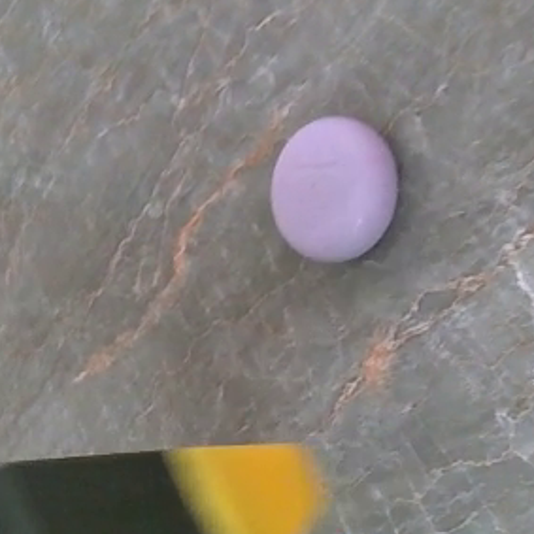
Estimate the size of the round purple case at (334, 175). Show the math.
True size ≈ 4.9 cm
Opposite edges: (334, 116), (334, 261)
Apparent size = 261 − 116 = 145 px
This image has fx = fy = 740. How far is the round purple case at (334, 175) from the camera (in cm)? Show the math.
Depth = focal length × true size ÷ apparent size = 740 × 4.9 ÷ 145 = 25.0 cm
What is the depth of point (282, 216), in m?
0.260
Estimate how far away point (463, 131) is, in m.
0.241
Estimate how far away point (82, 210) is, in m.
0.362
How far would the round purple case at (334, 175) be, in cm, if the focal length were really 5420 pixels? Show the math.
Depth = focal length × true size ÷ apparent size = 5420 × 4.9 ÷ 145 = 183.2 cm
